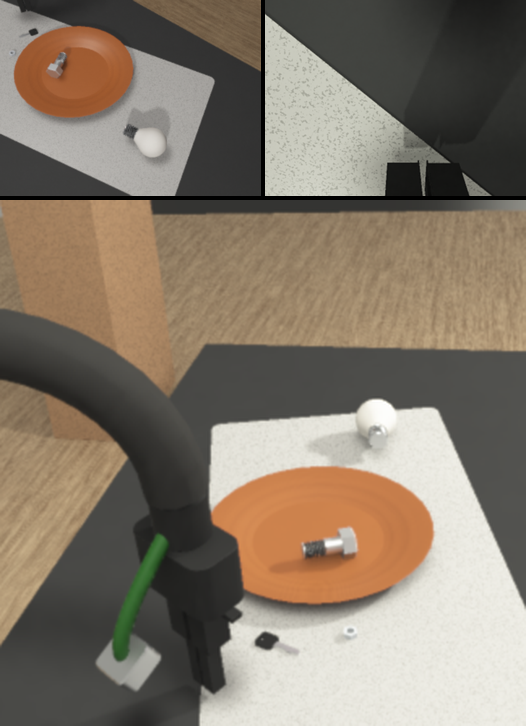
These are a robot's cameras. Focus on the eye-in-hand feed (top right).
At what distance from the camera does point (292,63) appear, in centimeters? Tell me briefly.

The camera is separated from point (292,63) by 10.3 cm.

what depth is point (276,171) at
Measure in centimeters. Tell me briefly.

The z-distance from the camera to point (276,171) is 12.5 cm.

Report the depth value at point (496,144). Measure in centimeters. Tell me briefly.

From the lens, point (496,144) is about 12.0 cm away.

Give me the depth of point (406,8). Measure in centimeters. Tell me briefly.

The estimated depth of point (406,8) from the camera is 9.6 cm.

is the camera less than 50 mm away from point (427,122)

nope

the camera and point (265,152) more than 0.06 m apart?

yep

